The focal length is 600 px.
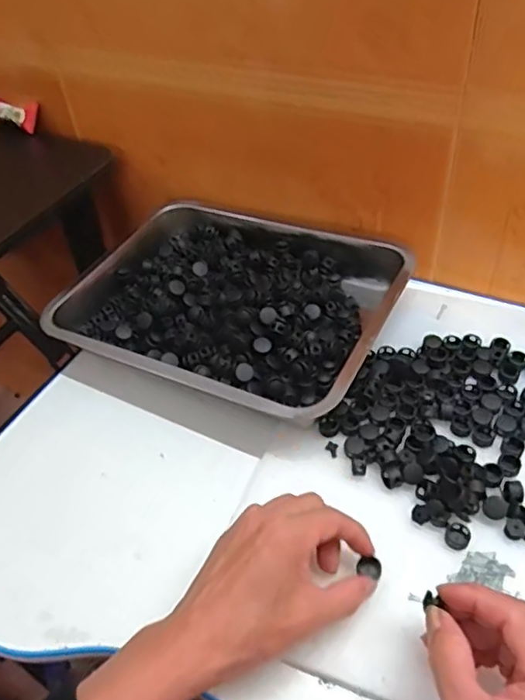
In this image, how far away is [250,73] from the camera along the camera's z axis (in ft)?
1.875

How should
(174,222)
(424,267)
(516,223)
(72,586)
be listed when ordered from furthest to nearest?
1. (174,222)
2. (424,267)
3. (516,223)
4. (72,586)

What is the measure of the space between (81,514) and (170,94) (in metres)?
0.431

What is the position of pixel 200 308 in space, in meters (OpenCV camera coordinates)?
(-0.060, -0.040, 0.581)

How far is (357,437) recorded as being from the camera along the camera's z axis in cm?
49.3

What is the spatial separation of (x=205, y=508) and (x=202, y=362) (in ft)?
0.430

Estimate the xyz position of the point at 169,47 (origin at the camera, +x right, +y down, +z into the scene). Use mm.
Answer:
(-92, -299, 597)

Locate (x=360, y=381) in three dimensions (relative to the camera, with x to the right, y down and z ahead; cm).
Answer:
(8.5, 2.8, 52.9)

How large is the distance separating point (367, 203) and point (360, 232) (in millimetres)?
36

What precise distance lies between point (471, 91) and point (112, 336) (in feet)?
1.270

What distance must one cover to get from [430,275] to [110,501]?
395 mm

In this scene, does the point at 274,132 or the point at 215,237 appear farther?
the point at 215,237

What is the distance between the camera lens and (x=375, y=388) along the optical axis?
0.523 meters

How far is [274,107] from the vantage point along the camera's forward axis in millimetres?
585

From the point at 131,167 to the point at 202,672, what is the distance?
1.927 ft

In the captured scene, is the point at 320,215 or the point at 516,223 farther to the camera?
the point at 320,215

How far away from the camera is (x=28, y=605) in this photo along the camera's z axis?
434mm

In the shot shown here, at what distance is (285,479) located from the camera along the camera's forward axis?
48.3 centimetres

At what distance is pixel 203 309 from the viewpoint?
580 millimetres

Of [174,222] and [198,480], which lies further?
[174,222]

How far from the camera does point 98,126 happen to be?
0.710 m

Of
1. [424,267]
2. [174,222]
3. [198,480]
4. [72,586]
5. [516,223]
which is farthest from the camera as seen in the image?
[174,222]

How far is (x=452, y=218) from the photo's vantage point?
587 millimetres
